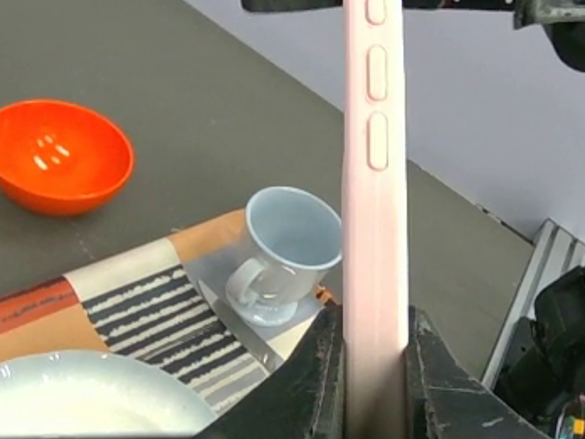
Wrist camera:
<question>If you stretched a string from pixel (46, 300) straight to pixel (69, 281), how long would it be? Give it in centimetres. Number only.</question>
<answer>2.3</answer>
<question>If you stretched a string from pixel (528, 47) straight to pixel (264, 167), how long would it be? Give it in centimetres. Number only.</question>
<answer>34.7</answer>
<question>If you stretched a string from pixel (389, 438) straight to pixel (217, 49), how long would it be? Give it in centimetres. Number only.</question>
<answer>78.3</answer>
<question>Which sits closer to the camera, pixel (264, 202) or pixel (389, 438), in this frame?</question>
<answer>pixel (389, 438)</answer>
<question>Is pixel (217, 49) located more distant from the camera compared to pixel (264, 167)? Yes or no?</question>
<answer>yes</answer>
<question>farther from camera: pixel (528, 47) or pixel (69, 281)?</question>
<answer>pixel (528, 47)</answer>
